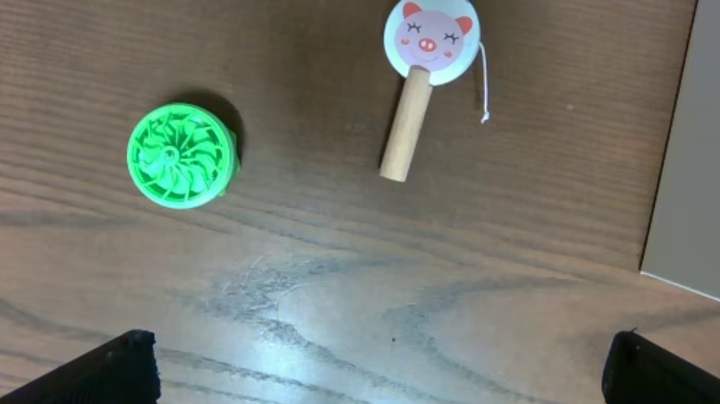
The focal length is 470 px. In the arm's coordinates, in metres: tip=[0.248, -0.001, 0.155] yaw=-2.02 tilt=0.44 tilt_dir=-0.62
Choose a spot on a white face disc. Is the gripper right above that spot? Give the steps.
White face disc: at (433, 22)
Where the gripper would land: (349, 244)
Gap right in the picture ≈ 0.041 m
Gap up in the picture ≈ 0.117 m
Picture right, in the arm's axes = (cos(yaw), sin(yaw)) = (cos(-2.02), sin(-2.02)) = (-0.434, -0.901)
Picture up, in the arm's axes = (-sin(yaw), cos(yaw)) = (0.901, -0.434)
Move = gap right · picture right + gap up · picture up = 0.041 · (-0.434, -0.901) + 0.117 · (0.901, -0.434) = (0.088, -0.088) m
Goal = tip + move = (0.248, -0.001) + (0.088, -0.088) = (0.336, -0.089) m
Length of the move = √(0.088² + (-0.088)²) = 0.124 m
Lined up (within 0.02 m)? 0.124 ≥ 0.02, so no
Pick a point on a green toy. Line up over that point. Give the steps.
Green toy: at (183, 162)
Where the gripper would land: (349, 244)
Gap right in the picture ≈ -0.081 m
Gap up in the picture ≈ 0.043 m
Picture right, in the arm's axes = (cos(yaw), sin(yaw)) = (cos(-2.02), sin(-2.02)) = (-0.434, -0.901)
Picture up, in the arm's axes = (-sin(yaw), cos(yaw)) = (0.901, -0.434)
Move = gap right · picture right + gap up · picture up = -0.081 · (-0.434, -0.901) + 0.043 · (0.901, -0.434) = (0.074, 0.054) m
Goal = tip + move = (0.248, -0.001) + (0.074, 0.054) = (0.322, 0.053) m
Length of the move = √(0.074² + 0.054²) = 0.092 m
Lined up already (within 0.02 m)? 0.092 ≥ 0.02, so no
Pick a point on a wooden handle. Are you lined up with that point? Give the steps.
Wooden handle: at (417, 88)
Where the gripper would land: (349, 244)
Gap right in the picture ≈ 0.034 m
Gap up in the picture ≈ 0.083 m
Picture right, in the arm's axes = (cos(yaw), sin(yaw)) = (cos(-2.02), sin(-2.02)) = (-0.434, -0.901)
Picture up, in the arm's axes = (-sin(yaw), cos(yaw)) = (0.901, -0.434)
Move = gap right · picture right + gap up · picture up = 0.034 · (-0.434, -0.901) + 0.083 · (0.901, -0.434) = (0.060, -0.067) m
Goal = tip + move = (0.248, -0.001) + (0.060, -0.067) = (0.308, -0.068) m
Length of the move = √(0.060² + (-0.067)²) = 0.090 m
Lined up (within 0.02 m)? 0.090 ≥ 0.02, so no
